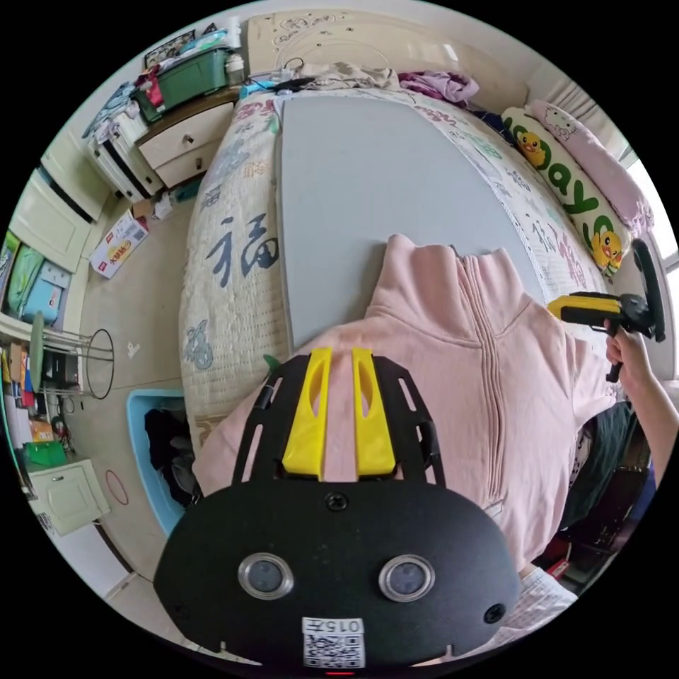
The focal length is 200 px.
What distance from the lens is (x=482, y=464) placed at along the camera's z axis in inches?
7.61

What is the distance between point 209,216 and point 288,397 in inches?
14.47

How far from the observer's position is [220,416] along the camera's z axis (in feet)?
0.700

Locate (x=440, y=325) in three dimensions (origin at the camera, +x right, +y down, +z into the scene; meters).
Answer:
(0.111, -0.025, 0.206)

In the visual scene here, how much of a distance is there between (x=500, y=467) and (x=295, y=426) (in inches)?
12.08

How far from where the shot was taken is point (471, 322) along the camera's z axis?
20.9 cm

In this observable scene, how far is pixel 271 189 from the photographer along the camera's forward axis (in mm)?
260

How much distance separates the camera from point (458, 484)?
0.184 m

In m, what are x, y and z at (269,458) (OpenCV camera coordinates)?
(-0.026, 0.040, 0.062)

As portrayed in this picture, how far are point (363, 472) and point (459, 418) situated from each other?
18.7cm

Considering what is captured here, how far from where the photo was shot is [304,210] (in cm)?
24.0

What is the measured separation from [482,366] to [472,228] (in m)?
0.240

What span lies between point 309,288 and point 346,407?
0.139 meters

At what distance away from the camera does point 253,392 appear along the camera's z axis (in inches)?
8.13

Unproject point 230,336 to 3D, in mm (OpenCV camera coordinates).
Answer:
(-140, -13, 229)

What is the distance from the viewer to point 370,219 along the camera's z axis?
24.3cm

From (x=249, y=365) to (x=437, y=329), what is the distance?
0.221 m

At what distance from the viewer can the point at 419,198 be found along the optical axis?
260 mm
